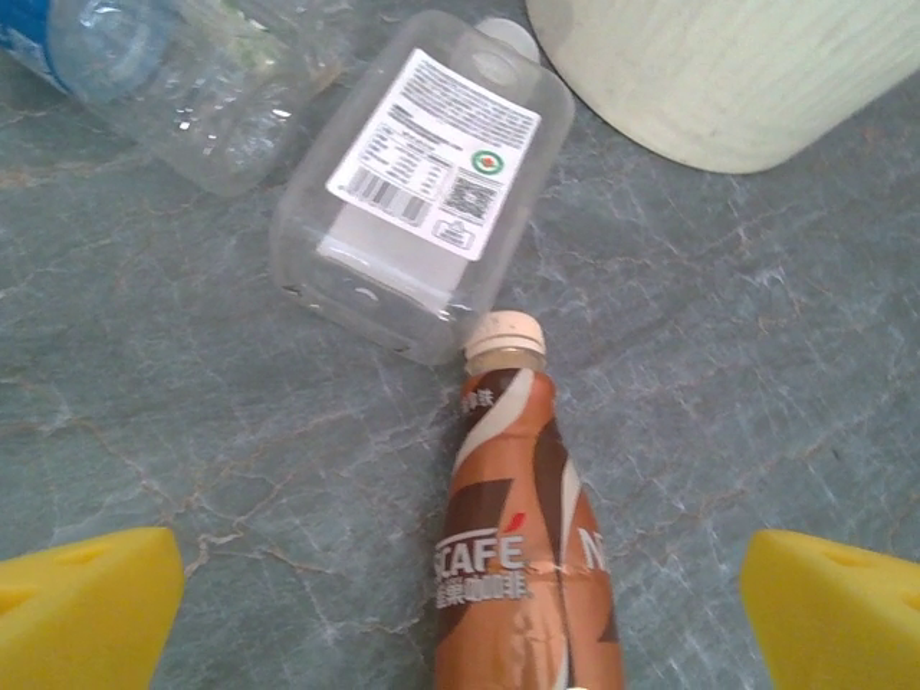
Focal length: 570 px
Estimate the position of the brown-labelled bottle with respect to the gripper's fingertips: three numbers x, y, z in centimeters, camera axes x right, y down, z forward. [2.0, 3.6, 7.0]
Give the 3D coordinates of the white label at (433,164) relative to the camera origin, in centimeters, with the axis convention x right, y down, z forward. [-0.8, -7.0, 21.8]
